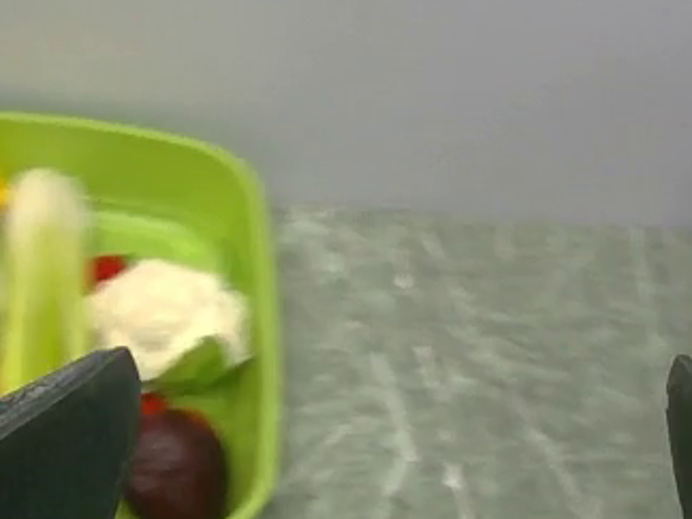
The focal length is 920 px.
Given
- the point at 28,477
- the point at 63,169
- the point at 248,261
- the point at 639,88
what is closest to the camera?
the point at 28,477

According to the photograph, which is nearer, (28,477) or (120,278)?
(28,477)

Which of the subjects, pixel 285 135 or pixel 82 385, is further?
pixel 285 135

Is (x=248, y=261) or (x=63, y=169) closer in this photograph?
(x=248, y=261)

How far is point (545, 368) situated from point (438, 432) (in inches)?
4.97

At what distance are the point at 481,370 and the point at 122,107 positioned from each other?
1.169 ft

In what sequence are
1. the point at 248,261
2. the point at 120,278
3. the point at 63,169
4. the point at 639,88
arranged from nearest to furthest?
1. the point at 120,278
2. the point at 248,261
3. the point at 63,169
4. the point at 639,88

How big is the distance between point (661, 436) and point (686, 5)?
36.4 centimetres

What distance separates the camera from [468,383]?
2.437 ft

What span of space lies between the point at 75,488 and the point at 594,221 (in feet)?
2.80

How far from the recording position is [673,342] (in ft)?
2.73

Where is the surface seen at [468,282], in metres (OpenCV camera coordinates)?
(0.112, 0.021, 0.820)

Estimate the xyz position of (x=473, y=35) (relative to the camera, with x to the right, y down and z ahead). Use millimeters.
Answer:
(104, -182, 743)

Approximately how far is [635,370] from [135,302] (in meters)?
0.44

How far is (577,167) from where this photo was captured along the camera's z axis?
34.22 inches

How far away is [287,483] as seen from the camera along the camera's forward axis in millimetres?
644

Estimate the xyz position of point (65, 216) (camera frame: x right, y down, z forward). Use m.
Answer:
(-0.201, -0.031, 0.691)

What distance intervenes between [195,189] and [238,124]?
6.6 centimetres

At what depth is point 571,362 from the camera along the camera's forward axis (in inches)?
30.87

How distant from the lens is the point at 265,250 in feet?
2.24

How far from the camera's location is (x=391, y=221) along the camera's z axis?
0.85m

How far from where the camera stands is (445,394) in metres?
0.73

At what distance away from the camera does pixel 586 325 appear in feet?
2.69
